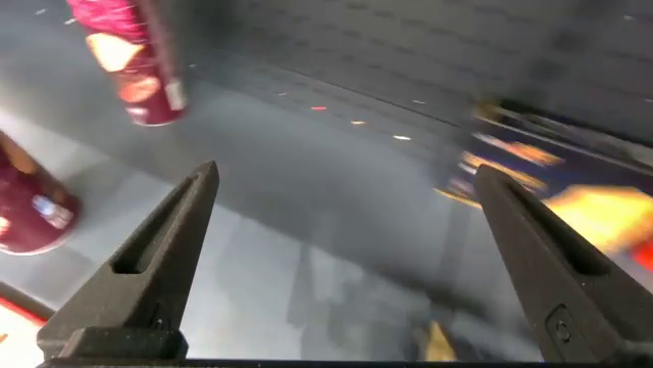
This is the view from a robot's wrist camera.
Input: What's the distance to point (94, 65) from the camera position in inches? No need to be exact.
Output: 18 inches
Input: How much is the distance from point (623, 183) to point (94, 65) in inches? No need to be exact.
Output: 25 inches
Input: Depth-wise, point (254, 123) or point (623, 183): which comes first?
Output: point (623, 183)
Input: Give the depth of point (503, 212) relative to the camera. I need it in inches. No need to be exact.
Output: 4 inches
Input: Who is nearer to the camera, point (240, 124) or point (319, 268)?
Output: point (319, 268)
